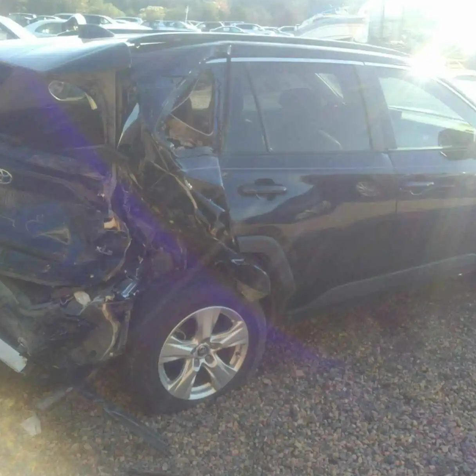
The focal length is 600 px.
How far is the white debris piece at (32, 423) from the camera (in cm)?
294.3
